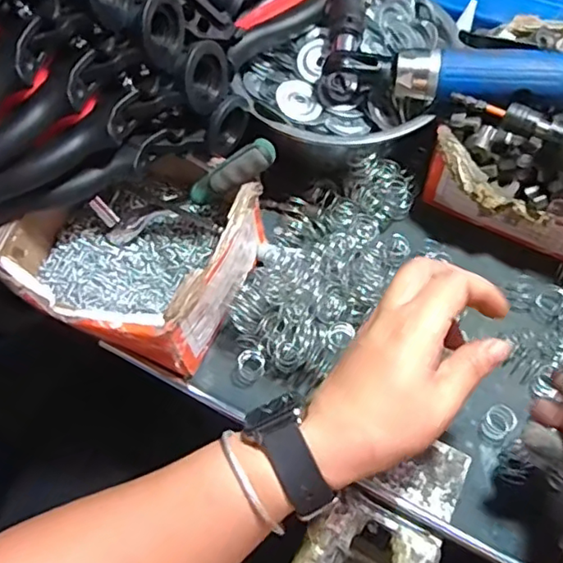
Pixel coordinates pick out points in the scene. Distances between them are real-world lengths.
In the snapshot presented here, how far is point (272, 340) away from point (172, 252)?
4.27 inches

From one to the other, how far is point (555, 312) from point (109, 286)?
330mm

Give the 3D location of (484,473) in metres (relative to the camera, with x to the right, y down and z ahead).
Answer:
(0.131, 0.124, 0.381)

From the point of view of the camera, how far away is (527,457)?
1.245 feet

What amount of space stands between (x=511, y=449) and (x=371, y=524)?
0.111m

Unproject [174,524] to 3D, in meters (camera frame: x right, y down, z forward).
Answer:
(-0.053, 0.120, 0.287)

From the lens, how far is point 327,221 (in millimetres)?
459

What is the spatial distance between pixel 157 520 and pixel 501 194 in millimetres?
314

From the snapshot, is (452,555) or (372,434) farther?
(452,555)

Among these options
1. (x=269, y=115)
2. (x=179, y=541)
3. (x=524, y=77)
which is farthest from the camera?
(x=269, y=115)

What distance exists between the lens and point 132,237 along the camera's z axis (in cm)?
44.2

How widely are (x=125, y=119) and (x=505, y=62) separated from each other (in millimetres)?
260

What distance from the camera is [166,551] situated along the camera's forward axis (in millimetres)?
283

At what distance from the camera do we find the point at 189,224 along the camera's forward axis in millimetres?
453

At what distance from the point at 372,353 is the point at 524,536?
0.168 meters

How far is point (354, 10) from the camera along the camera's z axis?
42.8cm

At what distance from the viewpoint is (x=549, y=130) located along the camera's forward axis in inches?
15.00

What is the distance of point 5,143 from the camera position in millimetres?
342

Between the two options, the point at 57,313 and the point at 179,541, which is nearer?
the point at 179,541

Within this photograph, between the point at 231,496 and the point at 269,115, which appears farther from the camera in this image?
the point at 269,115

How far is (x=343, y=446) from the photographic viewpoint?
0.960 ft

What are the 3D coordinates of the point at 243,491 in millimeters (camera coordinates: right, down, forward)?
(-19, 105, 292)

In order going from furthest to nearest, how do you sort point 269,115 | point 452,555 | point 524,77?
point 452,555 > point 269,115 > point 524,77
